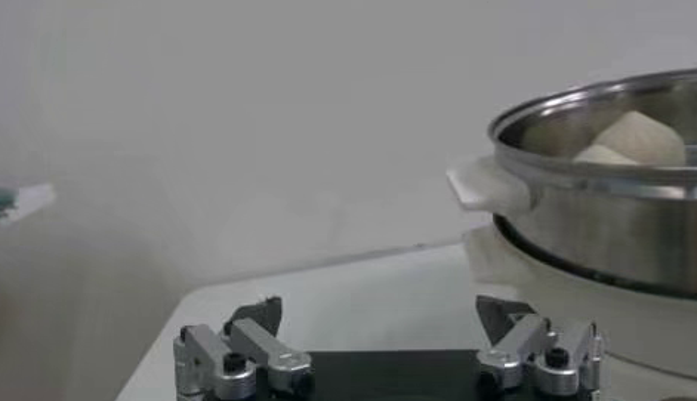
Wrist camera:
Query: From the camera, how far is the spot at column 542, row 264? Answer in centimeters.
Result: 30.9 cm
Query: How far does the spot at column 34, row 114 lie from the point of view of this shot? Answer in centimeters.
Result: 65.9 cm
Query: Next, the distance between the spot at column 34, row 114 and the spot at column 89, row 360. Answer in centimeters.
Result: 39.3 cm
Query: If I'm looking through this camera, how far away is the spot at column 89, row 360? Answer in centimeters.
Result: 78.3 cm
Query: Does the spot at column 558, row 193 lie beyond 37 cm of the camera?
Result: no
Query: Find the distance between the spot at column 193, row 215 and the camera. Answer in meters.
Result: 0.703 m
